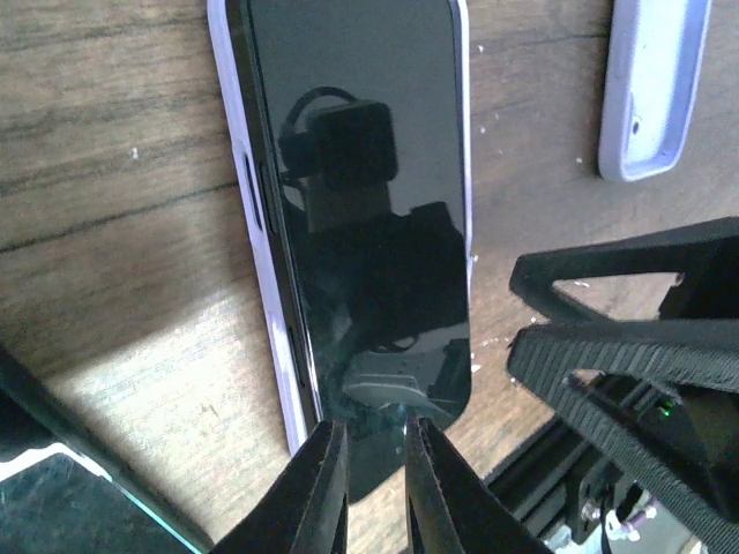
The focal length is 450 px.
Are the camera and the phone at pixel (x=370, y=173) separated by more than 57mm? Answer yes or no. yes
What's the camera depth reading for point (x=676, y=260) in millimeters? Around 148mm.
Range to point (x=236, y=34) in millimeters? 98mm, roughly.
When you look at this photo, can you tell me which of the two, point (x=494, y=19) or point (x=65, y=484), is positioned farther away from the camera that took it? Probably point (x=494, y=19).
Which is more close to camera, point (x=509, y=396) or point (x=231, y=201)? Going with point (x=231, y=201).
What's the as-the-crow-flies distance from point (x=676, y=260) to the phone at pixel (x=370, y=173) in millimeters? About 106mm.
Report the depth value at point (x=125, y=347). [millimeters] Approximately 110mm.
